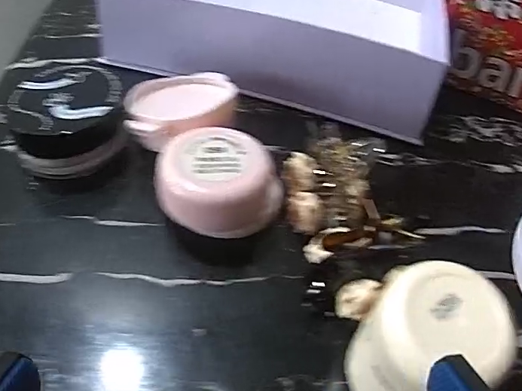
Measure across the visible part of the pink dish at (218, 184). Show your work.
True span ≈ 5.2 cm
Edge pixels: (219, 126), (219, 237)
Span in the image = 237 - 126 = 111 px
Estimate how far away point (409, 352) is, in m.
0.13
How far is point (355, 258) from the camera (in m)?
0.20
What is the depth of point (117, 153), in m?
0.24
